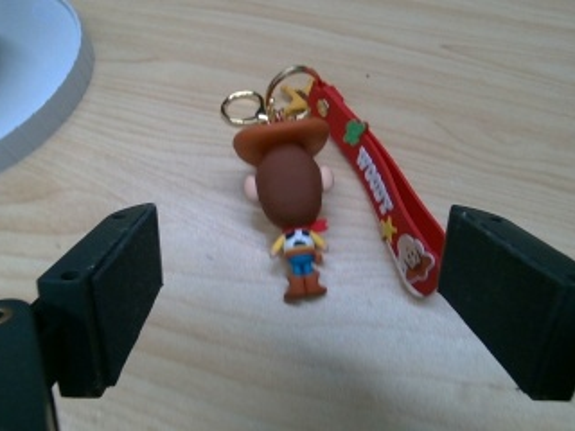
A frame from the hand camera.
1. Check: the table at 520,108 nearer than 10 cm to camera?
no
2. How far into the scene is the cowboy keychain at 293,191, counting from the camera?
I'd estimate 14.8 cm.
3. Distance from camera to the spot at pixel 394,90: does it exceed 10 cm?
yes
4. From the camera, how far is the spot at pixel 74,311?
Somewhere near 6.4 cm.
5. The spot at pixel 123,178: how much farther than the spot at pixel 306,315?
Something like 3.1 cm.
